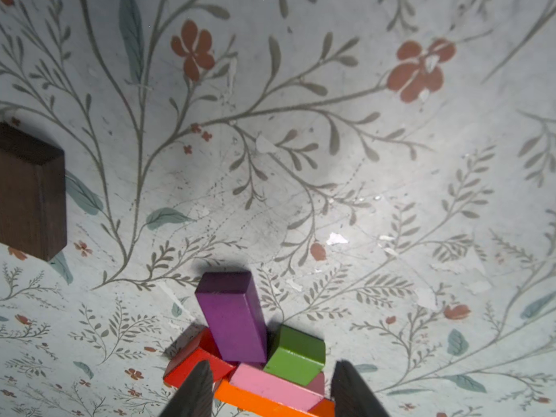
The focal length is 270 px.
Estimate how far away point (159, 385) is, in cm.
23.7
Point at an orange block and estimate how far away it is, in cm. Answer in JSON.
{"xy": [280, 410], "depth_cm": 20.1}
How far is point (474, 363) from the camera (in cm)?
16.1
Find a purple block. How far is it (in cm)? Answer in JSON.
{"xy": [230, 317], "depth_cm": 14.8}
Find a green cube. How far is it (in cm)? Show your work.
Position in the image: (295, 358)
Opposite edges: (271, 346), (323, 367)
Size in pixels = √((323 - 271)² + (367 - 346)²) = 56 px
True size ≈ 3.3 cm
Depth = focal length × true size / size in pixels = 270 × 3.3 / 56 = 15.9 cm
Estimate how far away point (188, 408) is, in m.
0.071
